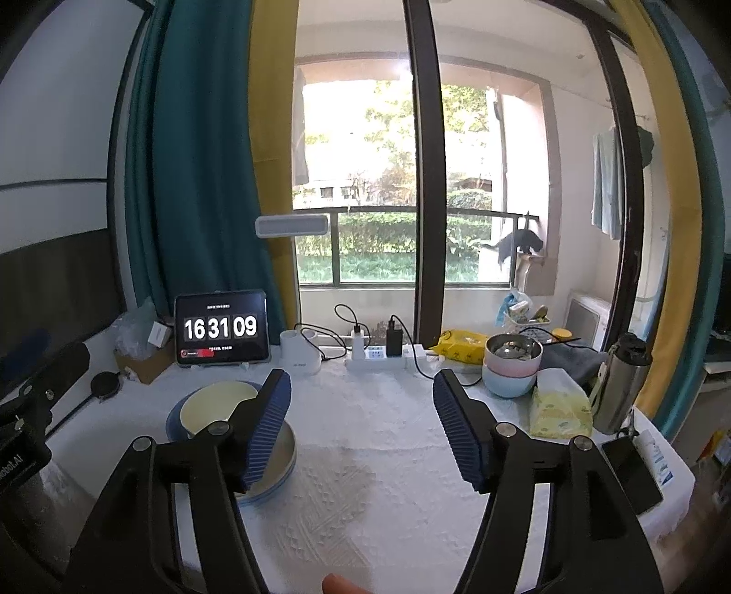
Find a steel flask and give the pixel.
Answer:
(617, 384)

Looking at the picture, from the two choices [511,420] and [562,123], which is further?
[562,123]

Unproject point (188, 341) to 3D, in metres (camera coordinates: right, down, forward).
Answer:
(-0.423, 0.105, 0.589)

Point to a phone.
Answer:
(633, 473)

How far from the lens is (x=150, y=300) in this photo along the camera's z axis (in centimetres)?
54.3

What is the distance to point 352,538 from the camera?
241 mm

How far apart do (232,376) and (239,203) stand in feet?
1.28

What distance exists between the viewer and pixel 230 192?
56.7 centimetres

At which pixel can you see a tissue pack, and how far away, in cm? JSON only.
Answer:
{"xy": [559, 409], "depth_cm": 35.0}

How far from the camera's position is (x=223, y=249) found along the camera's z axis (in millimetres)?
639

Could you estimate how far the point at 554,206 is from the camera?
1811 millimetres

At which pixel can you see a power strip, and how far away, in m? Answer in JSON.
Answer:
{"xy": [384, 358], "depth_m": 0.627}

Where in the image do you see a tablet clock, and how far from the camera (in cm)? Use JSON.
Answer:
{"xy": [221, 326], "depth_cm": 62.1}

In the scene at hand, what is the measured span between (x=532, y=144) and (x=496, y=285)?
124.5 cm

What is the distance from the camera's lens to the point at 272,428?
3.58 inches

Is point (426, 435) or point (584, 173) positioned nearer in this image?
point (426, 435)

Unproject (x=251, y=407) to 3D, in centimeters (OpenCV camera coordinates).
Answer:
(-3.9, 3.9, 8.9)

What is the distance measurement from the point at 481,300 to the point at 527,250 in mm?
631

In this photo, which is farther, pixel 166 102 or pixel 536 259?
pixel 536 259

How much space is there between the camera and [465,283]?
2.24 m

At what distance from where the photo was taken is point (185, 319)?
0.60 m

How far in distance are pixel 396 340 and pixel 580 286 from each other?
2.30 meters
